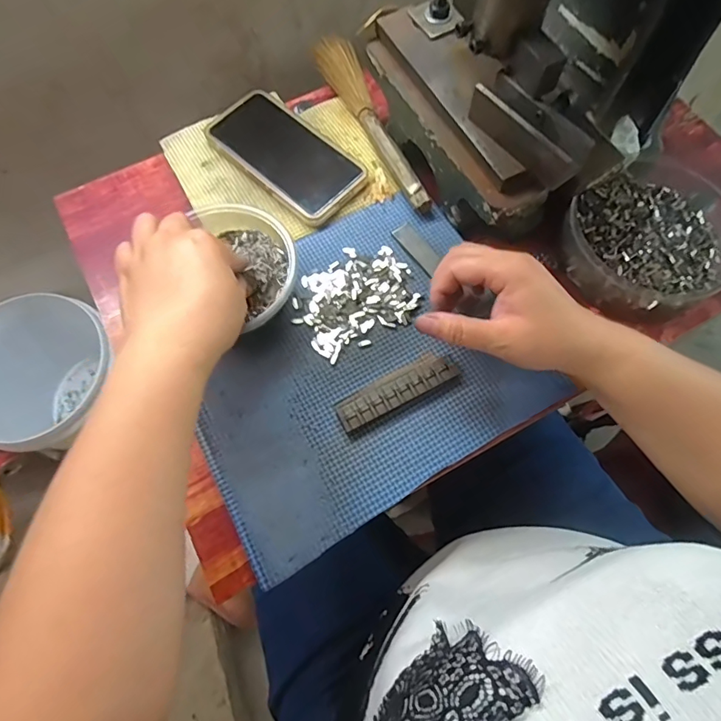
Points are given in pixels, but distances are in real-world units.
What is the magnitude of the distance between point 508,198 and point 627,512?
1.116ft

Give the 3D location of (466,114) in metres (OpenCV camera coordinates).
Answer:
(0.082, -0.191, 0.363)

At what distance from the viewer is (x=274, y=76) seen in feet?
1.991

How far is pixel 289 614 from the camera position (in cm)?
48.5

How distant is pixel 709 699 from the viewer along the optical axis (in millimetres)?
177

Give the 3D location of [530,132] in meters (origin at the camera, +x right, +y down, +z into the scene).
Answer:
(0.117, -0.157, 0.323)

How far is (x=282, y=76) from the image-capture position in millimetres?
608

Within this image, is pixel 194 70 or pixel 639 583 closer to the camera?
pixel 639 583

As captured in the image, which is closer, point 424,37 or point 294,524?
point 294,524

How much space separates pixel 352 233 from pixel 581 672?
0.347 meters

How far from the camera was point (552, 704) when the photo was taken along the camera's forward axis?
19.0 centimetres

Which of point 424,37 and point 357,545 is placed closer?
point 424,37

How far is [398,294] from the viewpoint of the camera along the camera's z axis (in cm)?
39.3

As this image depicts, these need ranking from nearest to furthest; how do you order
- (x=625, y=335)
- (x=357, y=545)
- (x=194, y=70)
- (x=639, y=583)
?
(x=639, y=583) → (x=625, y=335) → (x=357, y=545) → (x=194, y=70)

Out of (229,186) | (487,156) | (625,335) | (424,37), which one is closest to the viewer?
(625,335)

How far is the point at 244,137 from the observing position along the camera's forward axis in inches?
17.30

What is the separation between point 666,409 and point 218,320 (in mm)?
300

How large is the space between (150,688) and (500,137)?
0.402m

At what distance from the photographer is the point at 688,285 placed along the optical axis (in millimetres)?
373

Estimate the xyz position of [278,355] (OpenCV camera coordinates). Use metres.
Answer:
(-0.067, -0.004, 0.381)

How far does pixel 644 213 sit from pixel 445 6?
240 millimetres

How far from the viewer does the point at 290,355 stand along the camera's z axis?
0.380 m

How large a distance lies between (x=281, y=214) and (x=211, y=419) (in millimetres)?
196
